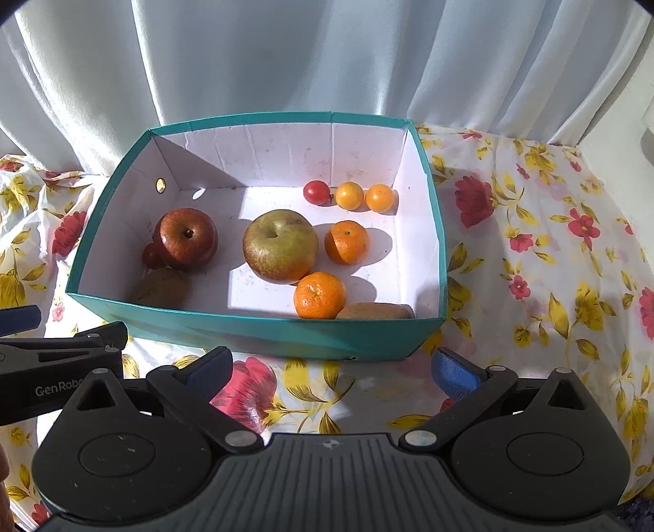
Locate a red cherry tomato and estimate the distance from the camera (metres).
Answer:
[316,191], 0.329 metres

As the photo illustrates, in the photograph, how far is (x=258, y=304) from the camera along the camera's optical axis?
0.29 m

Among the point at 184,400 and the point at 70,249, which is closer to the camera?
the point at 184,400

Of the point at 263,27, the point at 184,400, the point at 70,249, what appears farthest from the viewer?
the point at 70,249

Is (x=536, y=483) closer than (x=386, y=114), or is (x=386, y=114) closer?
(x=536, y=483)

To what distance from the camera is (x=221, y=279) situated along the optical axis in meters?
0.30

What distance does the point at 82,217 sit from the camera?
1.129 ft

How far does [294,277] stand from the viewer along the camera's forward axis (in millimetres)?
267

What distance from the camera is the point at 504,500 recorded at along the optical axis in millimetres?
35

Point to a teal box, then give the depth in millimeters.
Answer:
(262, 327), 185 millimeters

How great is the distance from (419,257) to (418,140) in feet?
0.35

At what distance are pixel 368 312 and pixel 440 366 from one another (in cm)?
13.2

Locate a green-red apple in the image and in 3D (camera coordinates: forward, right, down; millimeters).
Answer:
(280, 245), at (253, -42, -26)

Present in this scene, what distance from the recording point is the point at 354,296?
0.29 metres

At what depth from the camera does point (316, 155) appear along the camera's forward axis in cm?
31.2

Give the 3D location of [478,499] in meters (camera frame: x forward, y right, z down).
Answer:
(0.037, 0.025, 0.038)

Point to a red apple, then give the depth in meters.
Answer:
[187, 237], 0.268 meters

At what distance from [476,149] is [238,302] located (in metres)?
0.40

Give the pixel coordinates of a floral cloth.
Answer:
[552,265]

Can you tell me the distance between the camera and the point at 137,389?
0.232ft

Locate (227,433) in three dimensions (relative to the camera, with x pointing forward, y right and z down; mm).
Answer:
(56, -22, 34)
